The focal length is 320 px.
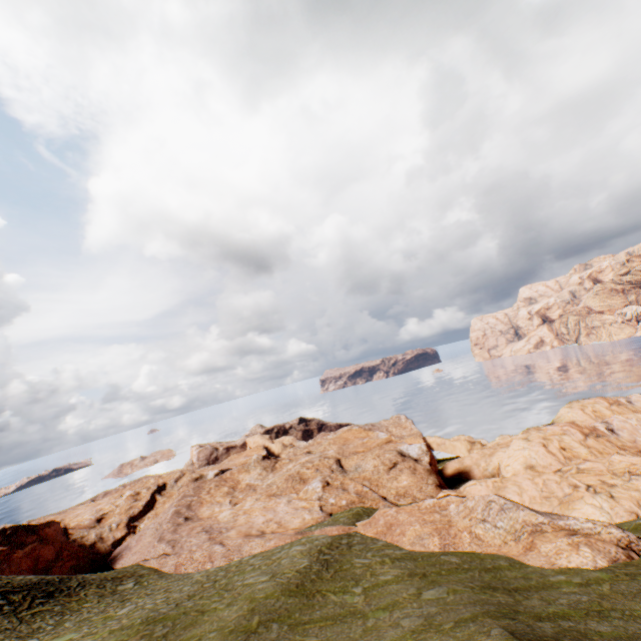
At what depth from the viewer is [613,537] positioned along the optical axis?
16609 millimetres

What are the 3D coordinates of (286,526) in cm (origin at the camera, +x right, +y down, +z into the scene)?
(-344, 2109, 3284)

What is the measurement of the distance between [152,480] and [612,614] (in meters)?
77.0

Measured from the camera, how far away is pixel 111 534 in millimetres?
48281

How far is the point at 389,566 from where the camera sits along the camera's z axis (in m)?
18.7

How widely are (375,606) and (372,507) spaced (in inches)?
841

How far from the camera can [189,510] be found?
1741 inches

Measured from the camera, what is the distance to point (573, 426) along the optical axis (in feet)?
110

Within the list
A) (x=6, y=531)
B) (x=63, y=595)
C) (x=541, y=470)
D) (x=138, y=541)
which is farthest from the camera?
(x=138, y=541)

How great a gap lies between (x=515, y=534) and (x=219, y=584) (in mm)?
19393

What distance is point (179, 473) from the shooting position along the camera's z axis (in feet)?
228

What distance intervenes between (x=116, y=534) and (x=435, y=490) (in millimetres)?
46815

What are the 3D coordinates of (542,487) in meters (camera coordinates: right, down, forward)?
(17.13, 12.88, 24.75)

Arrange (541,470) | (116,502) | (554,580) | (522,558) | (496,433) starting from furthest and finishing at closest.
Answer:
(496,433), (116,502), (541,470), (522,558), (554,580)

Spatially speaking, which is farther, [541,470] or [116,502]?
[116,502]

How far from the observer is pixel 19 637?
19.2 meters

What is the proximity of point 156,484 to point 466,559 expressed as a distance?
213 feet

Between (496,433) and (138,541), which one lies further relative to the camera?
(496,433)

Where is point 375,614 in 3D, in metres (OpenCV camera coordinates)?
(2.32, 12.48, 13.61)

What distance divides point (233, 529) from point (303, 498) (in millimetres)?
8386

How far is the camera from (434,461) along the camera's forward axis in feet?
138

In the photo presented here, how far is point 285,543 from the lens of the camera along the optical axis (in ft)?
90.4

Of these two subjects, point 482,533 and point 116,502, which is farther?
point 116,502
